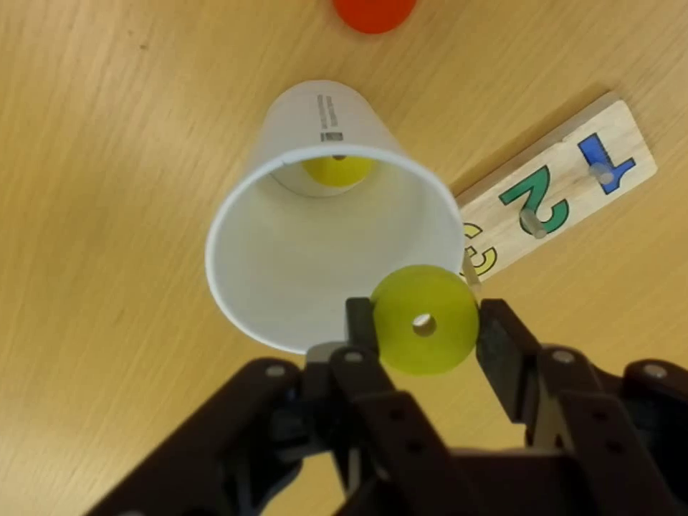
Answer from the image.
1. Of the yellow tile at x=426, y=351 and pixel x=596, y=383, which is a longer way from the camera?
the yellow tile at x=426, y=351
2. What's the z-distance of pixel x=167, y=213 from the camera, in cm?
~28.7 centimeters
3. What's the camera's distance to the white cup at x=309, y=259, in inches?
~9.4 inches
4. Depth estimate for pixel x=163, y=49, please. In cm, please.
~23.6 centimeters
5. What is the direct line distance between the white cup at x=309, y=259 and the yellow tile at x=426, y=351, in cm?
~8.8 centimeters
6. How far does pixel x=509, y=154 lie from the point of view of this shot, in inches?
~11.2 inches
